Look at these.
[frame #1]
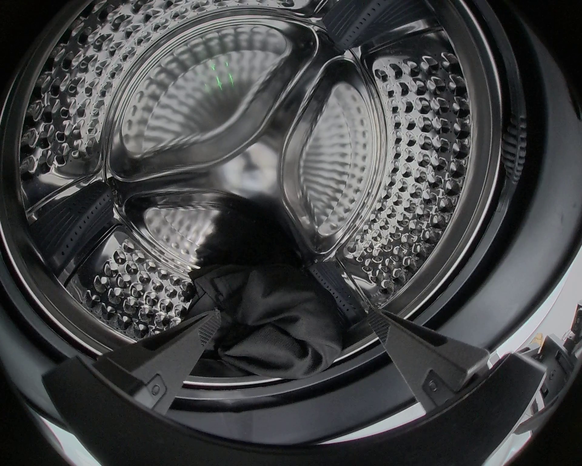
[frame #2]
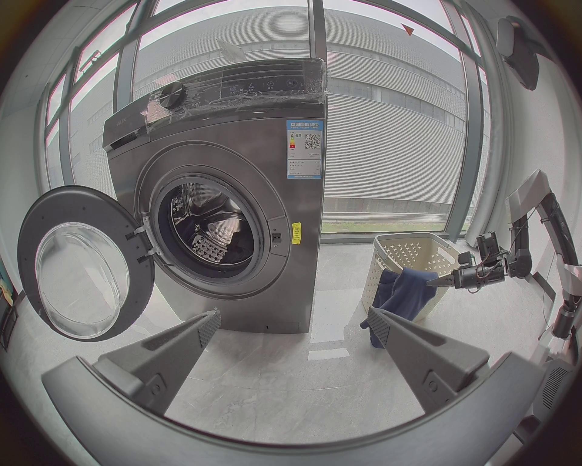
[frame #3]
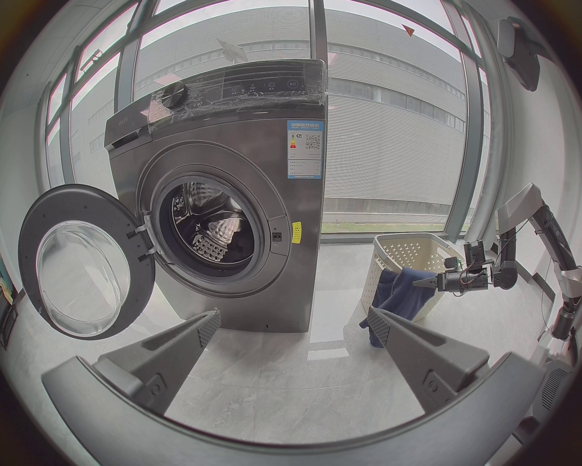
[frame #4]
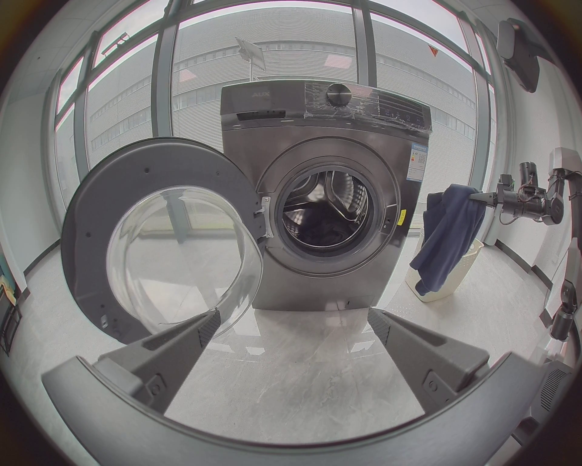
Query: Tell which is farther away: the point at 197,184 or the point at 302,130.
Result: point at 302,130
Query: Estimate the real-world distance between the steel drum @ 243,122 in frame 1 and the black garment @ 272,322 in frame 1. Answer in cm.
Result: 22.9
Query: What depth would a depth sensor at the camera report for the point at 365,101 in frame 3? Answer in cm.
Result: 81.0
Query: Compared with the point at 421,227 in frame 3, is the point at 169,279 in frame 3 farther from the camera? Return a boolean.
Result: false
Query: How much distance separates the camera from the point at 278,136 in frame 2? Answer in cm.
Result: 26.1
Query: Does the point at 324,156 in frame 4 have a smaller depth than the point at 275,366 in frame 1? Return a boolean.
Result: false
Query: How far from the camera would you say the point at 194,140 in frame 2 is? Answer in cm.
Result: 26.0
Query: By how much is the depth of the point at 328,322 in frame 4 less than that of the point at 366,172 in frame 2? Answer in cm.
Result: 40.6
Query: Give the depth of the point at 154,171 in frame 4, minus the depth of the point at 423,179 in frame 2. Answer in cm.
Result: -87.1
